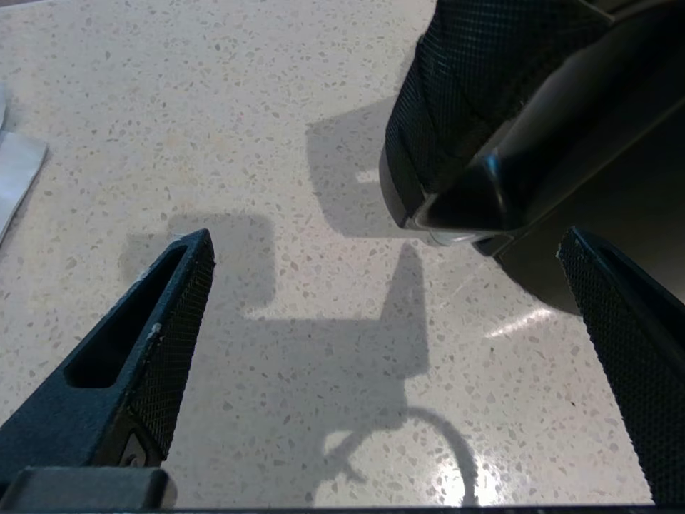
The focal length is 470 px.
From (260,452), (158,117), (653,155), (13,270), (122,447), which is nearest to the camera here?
(122,447)

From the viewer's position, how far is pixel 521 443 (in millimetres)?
218

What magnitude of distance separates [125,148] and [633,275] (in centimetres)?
25.2

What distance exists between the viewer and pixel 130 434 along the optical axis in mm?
75

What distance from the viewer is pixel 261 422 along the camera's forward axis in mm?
220

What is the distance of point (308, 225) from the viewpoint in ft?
0.810

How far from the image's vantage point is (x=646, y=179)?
0.136 metres

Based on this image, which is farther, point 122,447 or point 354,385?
point 354,385

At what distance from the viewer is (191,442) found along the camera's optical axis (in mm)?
217

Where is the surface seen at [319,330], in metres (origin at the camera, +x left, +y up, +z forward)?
(0.012, -0.037, 0.232)

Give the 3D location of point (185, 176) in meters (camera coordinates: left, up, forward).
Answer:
(0.086, 0.044, 0.253)

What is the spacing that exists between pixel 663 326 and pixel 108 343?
0.105m

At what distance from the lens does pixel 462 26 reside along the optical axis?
0.298 ft

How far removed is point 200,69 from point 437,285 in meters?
0.183

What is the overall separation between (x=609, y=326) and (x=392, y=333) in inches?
5.57

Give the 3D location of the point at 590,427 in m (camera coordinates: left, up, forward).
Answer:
(-0.121, -0.083, 0.220)

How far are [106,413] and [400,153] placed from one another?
0.098m

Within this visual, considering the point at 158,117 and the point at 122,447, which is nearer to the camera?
the point at 122,447

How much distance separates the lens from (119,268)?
240mm

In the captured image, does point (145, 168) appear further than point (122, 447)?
Yes

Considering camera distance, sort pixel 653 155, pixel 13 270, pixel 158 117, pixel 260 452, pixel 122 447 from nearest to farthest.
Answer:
1. pixel 122 447
2. pixel 653 155
3. pixel 260 452
4. pixel 13 270
5. pixel 158 117

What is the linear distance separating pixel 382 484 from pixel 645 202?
16.2 centimetres

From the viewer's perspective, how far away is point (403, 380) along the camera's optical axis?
22.6cm
